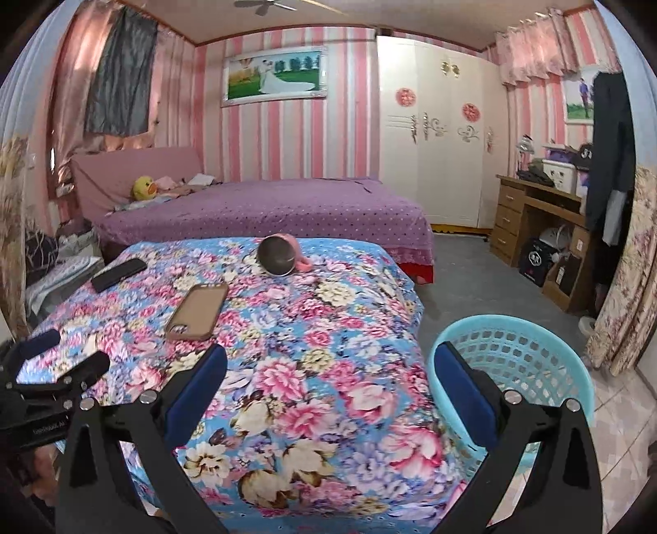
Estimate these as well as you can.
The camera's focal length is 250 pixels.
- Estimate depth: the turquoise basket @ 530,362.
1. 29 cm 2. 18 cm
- 1
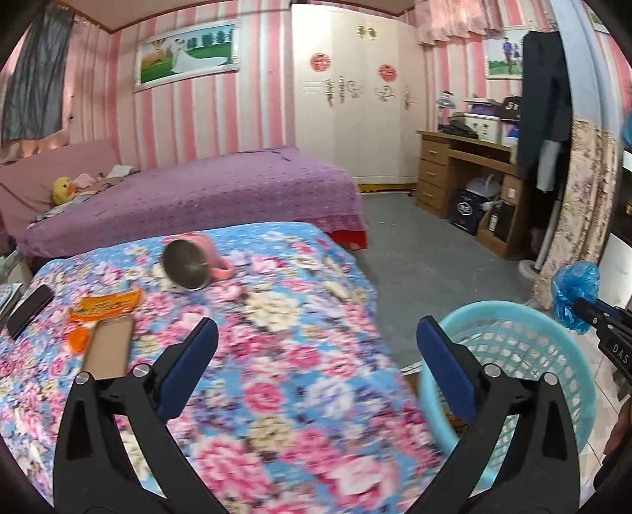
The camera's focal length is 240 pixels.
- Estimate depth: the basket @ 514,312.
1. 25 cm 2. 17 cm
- 1
